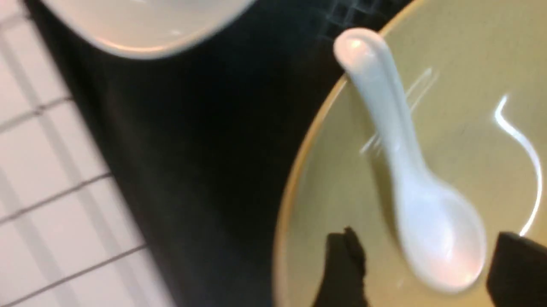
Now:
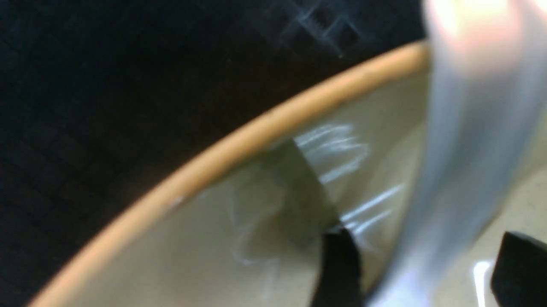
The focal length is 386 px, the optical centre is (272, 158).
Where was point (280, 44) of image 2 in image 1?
[334, 19]
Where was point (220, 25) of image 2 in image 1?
[295, 21]
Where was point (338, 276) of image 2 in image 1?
on the gripper
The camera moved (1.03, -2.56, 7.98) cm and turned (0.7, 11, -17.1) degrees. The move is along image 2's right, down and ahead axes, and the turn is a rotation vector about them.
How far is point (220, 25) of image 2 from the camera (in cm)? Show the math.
In image 1: (295, 21)
Lens distortion: small
With the camera's turn undone = (295, 21) rotated by (-0.7, -11, 17.1) degrees = (260, 28)
Disparity in x = 260 - 220 = 40 px
Pixels from centre = 260 - 272 = -12 px
Depth = (focal length * move right - pixels from centre * move ahead) / disparity = (386 * 1.03 - (-12) * 7.98) / 40 = (397.58 - (-95.76)) / 40 = 493.34 / 40 = 12.3 cm
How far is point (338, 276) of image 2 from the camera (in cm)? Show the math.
In image 1: it moves with the camera, so can't triangulate
Depth by eye ~ 9.1 cm
